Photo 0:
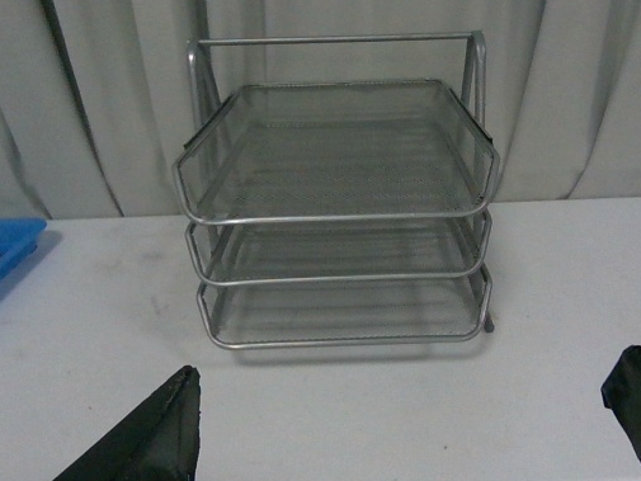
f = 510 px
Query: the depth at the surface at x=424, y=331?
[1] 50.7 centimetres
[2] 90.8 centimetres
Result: [1] 50.7 centimetres
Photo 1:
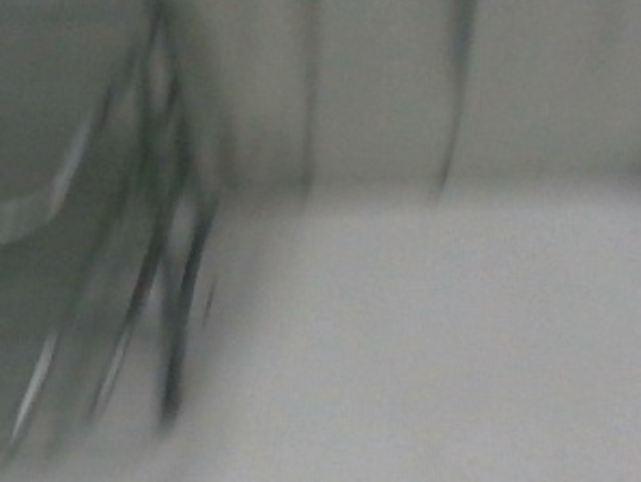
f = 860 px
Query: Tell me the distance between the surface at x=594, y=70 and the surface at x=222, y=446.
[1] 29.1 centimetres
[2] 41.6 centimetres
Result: [2] 41.6 centimetres
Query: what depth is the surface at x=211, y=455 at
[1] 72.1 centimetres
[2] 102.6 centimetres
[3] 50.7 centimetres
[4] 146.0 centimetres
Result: [3] 50.7 centimetres
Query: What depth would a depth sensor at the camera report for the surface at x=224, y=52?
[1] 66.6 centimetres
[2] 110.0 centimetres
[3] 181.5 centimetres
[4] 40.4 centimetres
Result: [1] 66.6 centimetres
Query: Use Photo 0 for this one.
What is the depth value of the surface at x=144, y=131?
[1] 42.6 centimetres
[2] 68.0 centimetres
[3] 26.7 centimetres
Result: [2] 68.0 centimetres
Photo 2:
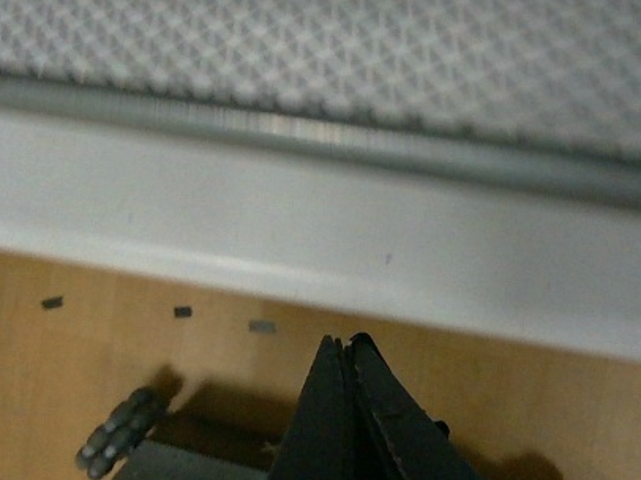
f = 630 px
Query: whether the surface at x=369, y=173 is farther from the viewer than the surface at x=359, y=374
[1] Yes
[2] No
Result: [1] Yes
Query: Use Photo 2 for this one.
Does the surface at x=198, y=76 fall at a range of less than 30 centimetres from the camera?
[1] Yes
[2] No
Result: [1] Yes
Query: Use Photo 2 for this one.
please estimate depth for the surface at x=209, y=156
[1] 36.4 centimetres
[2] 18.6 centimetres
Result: [2] 18.6 centimetres
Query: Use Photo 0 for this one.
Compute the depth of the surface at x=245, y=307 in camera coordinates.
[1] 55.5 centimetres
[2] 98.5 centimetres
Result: [1] 55.5 centimetres
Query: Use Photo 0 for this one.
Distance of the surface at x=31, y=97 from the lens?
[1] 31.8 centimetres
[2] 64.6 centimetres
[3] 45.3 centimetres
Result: [2] 64.6 centimetres
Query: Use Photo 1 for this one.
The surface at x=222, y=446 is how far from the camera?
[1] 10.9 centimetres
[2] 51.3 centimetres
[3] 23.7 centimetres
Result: [2] 51.3 centimetres
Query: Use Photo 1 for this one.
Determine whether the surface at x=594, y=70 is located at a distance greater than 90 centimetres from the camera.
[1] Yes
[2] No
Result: [2] No
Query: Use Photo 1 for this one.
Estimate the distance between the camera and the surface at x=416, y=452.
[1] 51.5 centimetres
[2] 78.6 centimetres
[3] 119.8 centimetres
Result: [1] 51.5 centimetres
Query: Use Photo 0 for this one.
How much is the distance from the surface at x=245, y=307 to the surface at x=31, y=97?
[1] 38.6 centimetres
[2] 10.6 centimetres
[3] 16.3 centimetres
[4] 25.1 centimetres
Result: [1] 38.6 centimetres
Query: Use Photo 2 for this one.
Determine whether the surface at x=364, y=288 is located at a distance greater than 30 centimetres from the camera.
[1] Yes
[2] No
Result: [2] No
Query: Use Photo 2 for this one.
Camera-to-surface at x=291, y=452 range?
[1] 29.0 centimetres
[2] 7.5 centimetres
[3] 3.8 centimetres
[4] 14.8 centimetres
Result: [2] 7.5 centimetres
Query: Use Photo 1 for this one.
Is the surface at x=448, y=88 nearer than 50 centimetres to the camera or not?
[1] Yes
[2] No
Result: [2] No
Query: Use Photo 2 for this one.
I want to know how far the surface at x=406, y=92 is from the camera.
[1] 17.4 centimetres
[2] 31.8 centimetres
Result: [1] 17.4 centimetres
